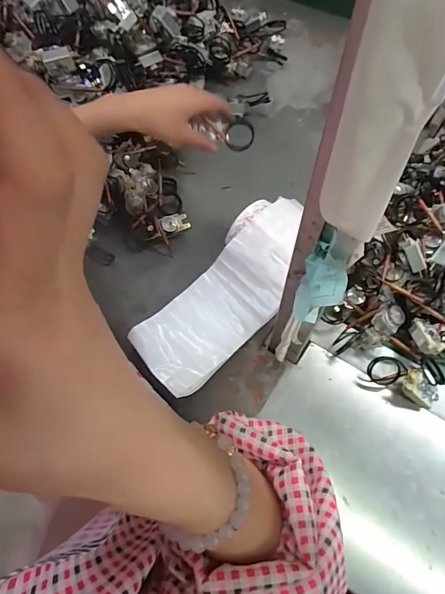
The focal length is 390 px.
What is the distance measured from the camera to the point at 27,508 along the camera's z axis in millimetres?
208

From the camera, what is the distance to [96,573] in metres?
0.23

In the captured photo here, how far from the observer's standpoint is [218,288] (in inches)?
20.10

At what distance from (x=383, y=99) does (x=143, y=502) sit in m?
0.17

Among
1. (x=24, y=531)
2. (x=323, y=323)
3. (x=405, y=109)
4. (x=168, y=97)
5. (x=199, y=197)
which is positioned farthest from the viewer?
(x=199, y=197)

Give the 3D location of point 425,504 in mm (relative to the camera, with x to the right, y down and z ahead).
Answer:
(227, 232, 433)

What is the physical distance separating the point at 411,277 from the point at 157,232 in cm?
34.9

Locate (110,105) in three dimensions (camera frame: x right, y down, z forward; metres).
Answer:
(-0.116, -0.199, 0.402)

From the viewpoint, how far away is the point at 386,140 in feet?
0.48

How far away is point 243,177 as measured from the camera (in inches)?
24.89

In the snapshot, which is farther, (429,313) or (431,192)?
(431,192)

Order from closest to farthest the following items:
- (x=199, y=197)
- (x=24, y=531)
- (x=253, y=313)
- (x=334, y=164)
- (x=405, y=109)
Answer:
(x=405, y=109) < (x=334, y=164) < (x=24, y=531) < (x=253, y=313) < (x=199, y=197)

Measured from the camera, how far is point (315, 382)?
49.8 centimetres

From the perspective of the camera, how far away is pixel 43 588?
20.3 cm

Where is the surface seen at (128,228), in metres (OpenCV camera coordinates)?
(-0.143, -0.103, 0.585)

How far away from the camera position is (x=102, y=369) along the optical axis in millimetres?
135

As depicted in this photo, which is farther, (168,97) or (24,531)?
(168,97)

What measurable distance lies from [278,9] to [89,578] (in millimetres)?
968

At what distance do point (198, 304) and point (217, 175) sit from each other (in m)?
0.25

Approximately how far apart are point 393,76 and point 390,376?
436 millimetres

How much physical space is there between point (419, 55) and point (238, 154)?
1.817 ft

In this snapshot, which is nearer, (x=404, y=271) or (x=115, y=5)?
(x=404, y=271)

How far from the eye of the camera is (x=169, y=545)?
23.7cm
